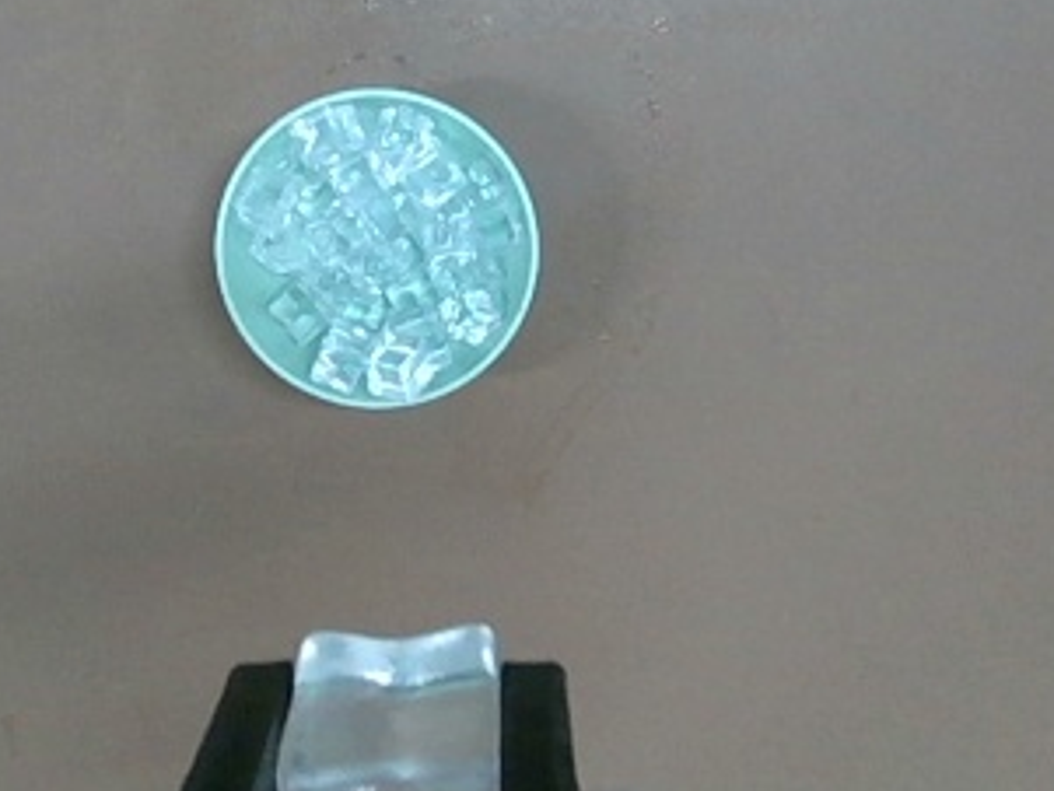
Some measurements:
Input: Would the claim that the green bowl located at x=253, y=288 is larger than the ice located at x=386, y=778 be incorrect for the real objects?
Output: no
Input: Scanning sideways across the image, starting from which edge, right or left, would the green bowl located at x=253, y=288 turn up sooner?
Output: left
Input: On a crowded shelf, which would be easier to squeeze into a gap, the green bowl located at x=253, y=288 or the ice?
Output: the ice
